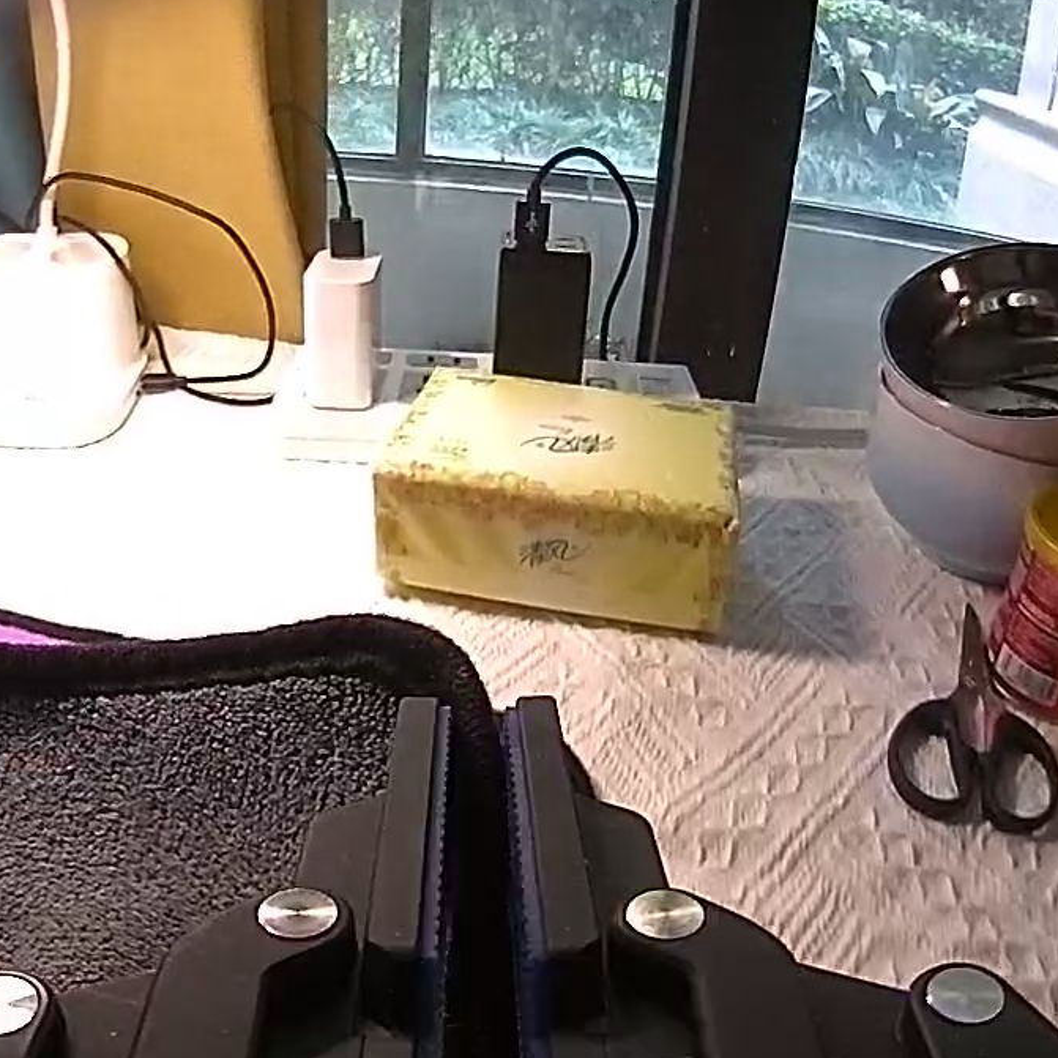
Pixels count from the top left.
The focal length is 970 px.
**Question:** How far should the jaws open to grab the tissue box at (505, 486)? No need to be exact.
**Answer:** about 12 cm

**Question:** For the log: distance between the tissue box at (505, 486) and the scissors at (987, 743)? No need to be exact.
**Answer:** about 18 cm

